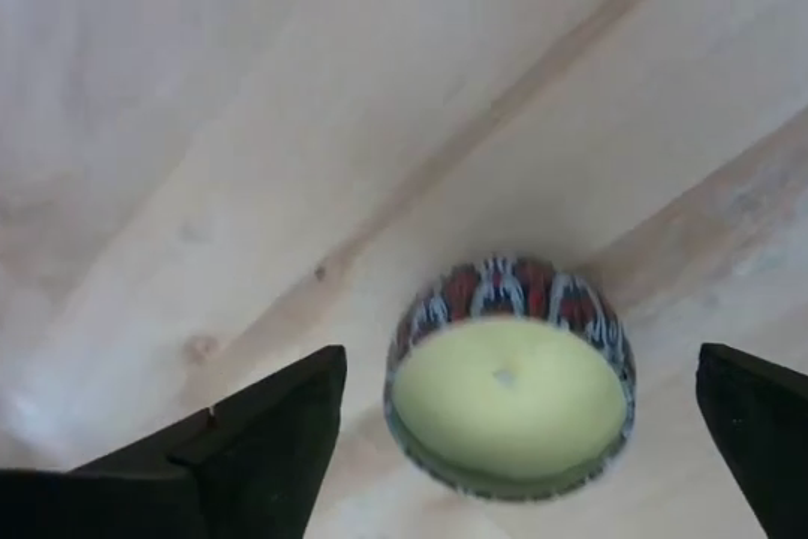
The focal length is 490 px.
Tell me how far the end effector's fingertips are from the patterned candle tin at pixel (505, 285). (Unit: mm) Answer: I'd put it at 18 mm.
